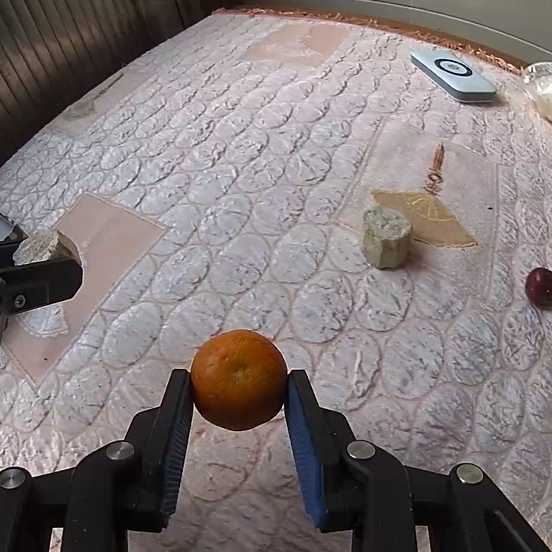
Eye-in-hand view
Question: Planning a pinch grasp: is the orange @ [240, 371] narrower than the 6 cm finger gap? Answer yes or no.
Answer: Yes

Question: For this photo, is the dark red fruit @ [542, 286] or the orange @ [240, 371] closer to the camera?
Answer: orange

